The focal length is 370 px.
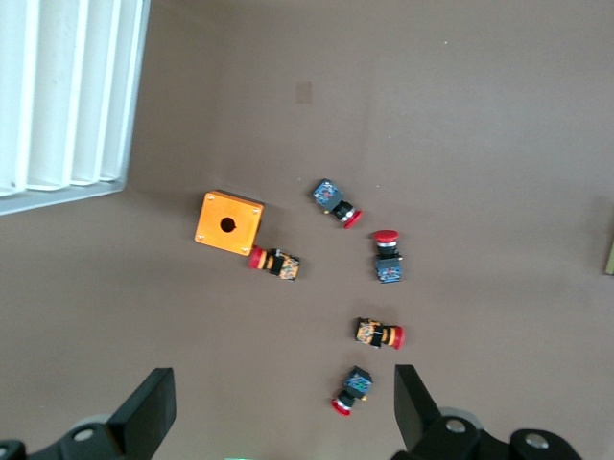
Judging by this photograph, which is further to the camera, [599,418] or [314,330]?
[599,418]

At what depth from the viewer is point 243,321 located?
0.608m

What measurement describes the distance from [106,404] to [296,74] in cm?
62.8

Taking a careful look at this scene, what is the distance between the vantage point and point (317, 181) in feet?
1.846

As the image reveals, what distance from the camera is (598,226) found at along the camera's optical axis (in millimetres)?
591

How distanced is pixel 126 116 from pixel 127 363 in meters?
0.399

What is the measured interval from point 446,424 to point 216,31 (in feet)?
1.828

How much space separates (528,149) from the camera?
1.842 feet

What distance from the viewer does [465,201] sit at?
1.889 feet

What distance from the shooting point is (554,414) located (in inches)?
26.12

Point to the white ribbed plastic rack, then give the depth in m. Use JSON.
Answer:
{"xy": [67, 95], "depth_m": 0.387}

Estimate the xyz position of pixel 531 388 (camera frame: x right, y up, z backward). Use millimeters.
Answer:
(390, -273, -651)

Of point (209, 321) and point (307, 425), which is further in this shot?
point (307, 425)

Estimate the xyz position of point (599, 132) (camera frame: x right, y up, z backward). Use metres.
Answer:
(0.438, 0.154, -0.559)

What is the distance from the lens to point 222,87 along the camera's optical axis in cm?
53.0

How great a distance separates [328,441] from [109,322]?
43.0 centimetres

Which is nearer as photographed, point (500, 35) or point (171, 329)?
point (500, 35)

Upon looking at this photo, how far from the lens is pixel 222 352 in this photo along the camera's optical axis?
0.619 metres
